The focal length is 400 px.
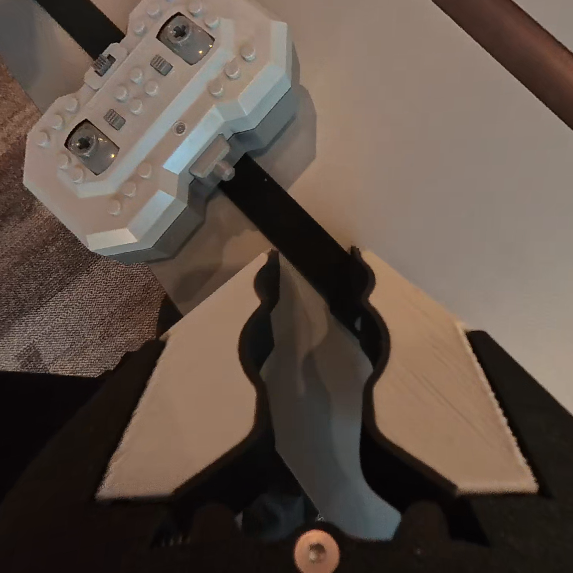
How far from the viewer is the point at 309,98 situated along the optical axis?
168 millimetres

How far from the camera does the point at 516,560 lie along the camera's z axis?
5.1 cm

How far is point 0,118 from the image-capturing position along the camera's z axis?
121.2 centimetres

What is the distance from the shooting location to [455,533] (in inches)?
2.45

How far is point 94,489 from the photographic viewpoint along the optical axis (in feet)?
0.213

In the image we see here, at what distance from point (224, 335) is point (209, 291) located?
7.2 cm

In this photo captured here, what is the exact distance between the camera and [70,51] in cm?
20.1

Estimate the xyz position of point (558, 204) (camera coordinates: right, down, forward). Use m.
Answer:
(0.098, -0.029, 0.137)

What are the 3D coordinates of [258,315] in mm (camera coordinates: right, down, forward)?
(-6, 7, 103)

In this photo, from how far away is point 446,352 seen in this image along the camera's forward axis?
8.8cm

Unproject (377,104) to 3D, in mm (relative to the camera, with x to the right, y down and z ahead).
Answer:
(37, -72, 160)

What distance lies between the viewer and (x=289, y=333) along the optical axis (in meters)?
0.155

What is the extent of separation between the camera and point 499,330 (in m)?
0.136
